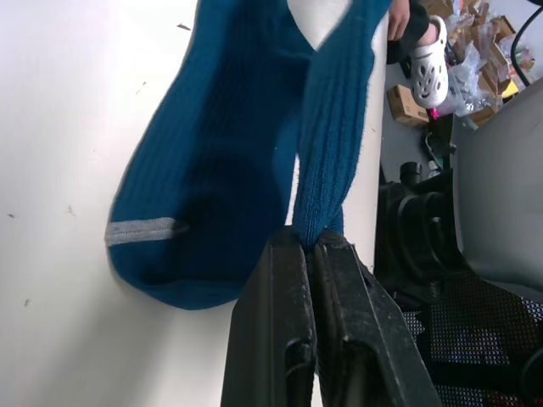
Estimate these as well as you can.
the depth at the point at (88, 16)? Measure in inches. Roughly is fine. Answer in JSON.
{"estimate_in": 6}
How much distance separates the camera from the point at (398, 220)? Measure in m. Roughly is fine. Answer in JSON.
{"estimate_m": 0.32}
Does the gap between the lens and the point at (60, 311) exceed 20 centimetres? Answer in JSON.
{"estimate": false}
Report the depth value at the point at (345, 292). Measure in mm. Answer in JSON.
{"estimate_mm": 65}
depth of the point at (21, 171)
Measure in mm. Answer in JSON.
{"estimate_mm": 120}
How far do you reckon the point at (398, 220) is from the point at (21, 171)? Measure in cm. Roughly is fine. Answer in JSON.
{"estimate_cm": 29}
